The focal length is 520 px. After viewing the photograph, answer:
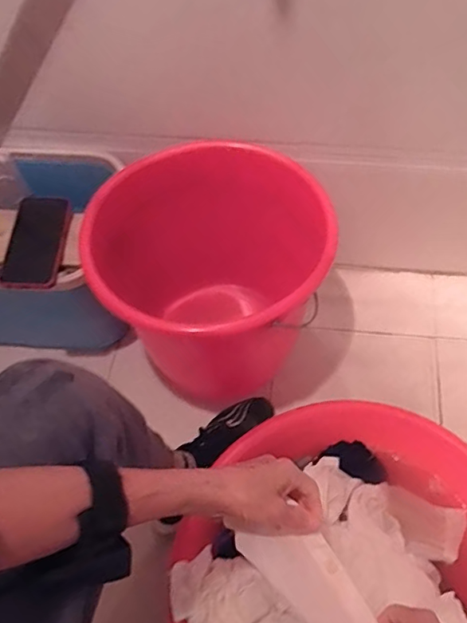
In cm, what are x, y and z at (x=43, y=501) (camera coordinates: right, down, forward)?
(-12.6, 12.8, 35.4)

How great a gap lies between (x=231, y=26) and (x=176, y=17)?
0.241 ft

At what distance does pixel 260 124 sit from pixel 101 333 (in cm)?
48.0

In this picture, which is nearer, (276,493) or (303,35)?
(276,493)

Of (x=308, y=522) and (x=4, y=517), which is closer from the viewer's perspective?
(x=4, y=517)

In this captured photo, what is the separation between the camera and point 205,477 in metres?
0.43

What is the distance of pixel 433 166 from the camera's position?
2.877ft

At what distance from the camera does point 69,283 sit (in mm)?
800

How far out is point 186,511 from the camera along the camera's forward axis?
1.366ft

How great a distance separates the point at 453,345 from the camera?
0.97m

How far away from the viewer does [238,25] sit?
73.8cm

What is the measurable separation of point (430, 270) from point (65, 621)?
895 mm

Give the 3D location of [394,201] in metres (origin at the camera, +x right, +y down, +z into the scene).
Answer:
(0.298, -0.199, 0.947)

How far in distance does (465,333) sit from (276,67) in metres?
0.59

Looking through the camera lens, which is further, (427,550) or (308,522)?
(427,550)

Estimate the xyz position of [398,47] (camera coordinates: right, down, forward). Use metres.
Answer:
(0.238, -0.376, 0.756)

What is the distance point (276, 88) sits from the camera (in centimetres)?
82.3

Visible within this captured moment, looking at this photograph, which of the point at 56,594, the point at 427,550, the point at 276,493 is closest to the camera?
the point at 56,594

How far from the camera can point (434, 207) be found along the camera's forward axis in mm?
939

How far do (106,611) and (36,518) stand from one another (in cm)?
53.7

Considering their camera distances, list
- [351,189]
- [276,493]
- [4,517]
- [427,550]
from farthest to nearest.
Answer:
[351,189], [427,550], [276,493], [4,517]

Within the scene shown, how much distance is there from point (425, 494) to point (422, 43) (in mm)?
659

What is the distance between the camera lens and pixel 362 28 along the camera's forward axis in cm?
74.1
